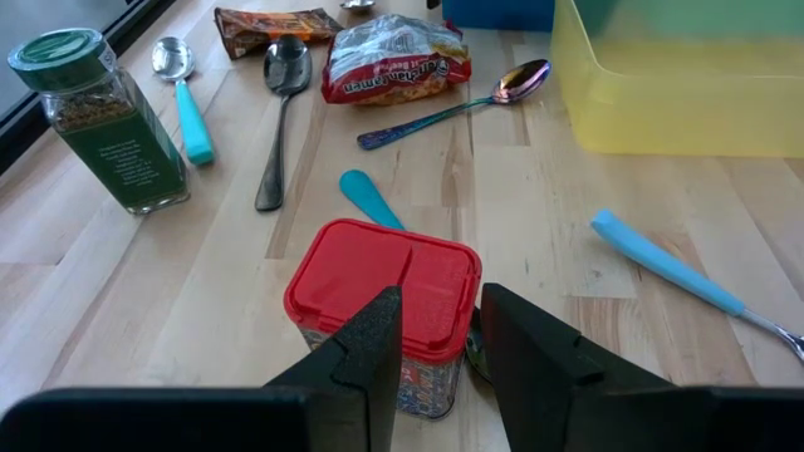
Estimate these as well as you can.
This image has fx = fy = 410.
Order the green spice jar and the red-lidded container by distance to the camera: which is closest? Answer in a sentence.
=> Of the red-lidded container and the green spice jar, the one nearer the lens is the red-lidded container.
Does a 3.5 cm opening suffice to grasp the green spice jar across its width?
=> No.
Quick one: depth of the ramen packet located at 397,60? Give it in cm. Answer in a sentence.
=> The camera's distance to the ramen packet located at 397,60 comes out to 31.1 cm.
